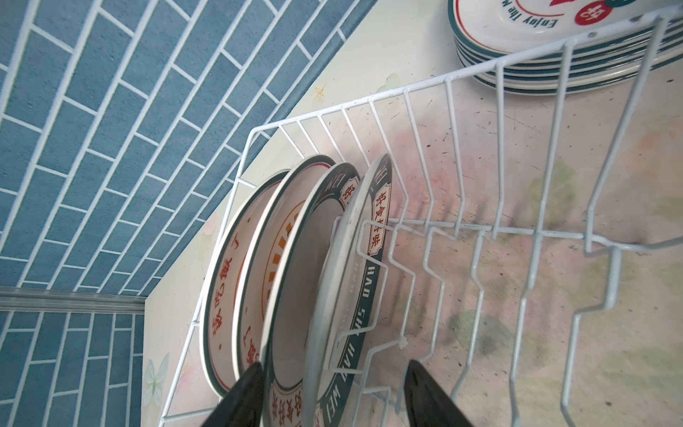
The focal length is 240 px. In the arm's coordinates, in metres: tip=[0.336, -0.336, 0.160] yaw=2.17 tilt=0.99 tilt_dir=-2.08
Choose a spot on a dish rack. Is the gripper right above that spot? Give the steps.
Dish rack: pixel (409, 226)
Going straight down, the gripper lands at: (329, 372)
Error right in the image ~ 0.000 m
Error up in the image ~ 0.110 m
Image right, in the arm's axes = (cos(yaw), sin(yaw)) = (cos(2.17), sin(2.17)) = (-0.564, 0.826)
Image up, in the arm's axes = (-sin(yaw), cos(yaw)) = (-0.826, -0.564)
Move = error right * image right + error up * image up = 0.000 * (-0.564, 0.826) + 0.110 * (-0.826, -0.564) = (-0.091, -0.062) m
New position = tip + move = (0.336, -0.336) + (-0.091, -0.062) = (0.245, -0.398) m
Distance to move = sqrt((-0.091)**2 + (-0.062)**2) = 0.110 m
Lined up (within 0.02 m)? 0.110 >= 0.02, so no
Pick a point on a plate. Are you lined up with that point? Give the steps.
Plate: pixel (219, 304)
Going straight down, the gripper lands at: (329, 372)
Error right in the image ~ -0.083 m
Error up in the image ~ 0.030 m
Image right, in the arm's axes = (cos(yaw), sin(yaw)) = (cos(2.17), sin(2.17)) = (-0.564, 0.826)
Image up, in the arm's axes = (-sin(yaw), cos(yaw)) = (-0.826, -0.564)
Move = error right * image right + error up * image up = -0.083 * (-0.564, 0.826) + 0.030 * (-0.826, -0.564) = (0.022, -0.085) m
New position = tip + move = (0.336, -0.336) + (0.022, -0.085) = (0.358, -0.421) m
Distance to move = sqrt(0.022**2 + (-0.085)**2) = 0.088 m
Lined up (within 0.02 m)? 0.088 >= 0.02, so no
